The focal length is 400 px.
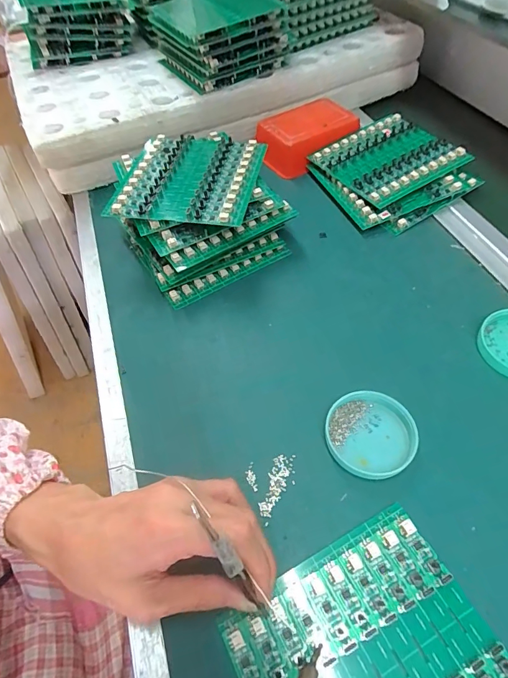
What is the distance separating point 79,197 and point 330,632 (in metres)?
0.53

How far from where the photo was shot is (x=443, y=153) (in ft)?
1.56

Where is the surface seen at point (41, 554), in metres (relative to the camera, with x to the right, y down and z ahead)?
(-0.124, 0.126, 0.232)

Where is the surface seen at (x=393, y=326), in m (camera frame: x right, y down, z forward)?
(0.126, -0.012, 0.363)

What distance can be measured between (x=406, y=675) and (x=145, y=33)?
2.700 ft

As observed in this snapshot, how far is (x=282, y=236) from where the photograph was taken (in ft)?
1.44

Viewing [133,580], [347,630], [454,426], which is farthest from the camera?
[454,426]

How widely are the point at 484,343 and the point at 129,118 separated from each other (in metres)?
0.47

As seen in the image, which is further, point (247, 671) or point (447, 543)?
point (447, 543)

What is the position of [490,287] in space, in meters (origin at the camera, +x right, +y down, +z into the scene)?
(0.229, -0.051, 0.390)

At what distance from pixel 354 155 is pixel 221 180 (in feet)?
0.65

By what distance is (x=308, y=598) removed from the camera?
0.812ft

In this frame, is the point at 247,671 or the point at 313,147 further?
the point at 313,147

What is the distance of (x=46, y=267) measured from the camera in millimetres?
913

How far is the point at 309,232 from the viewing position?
1.478ft

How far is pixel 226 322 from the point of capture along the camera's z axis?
0.38 metres

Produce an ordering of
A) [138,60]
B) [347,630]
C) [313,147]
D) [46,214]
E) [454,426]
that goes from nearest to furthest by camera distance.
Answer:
[347,630]
[454,426]
[313,147]
[138,60]
[46,214]

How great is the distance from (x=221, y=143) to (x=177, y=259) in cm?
14.7

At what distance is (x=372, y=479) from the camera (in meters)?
0.29

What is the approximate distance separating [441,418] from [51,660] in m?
0.35

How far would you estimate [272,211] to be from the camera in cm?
40.2

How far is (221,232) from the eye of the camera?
1.254ft
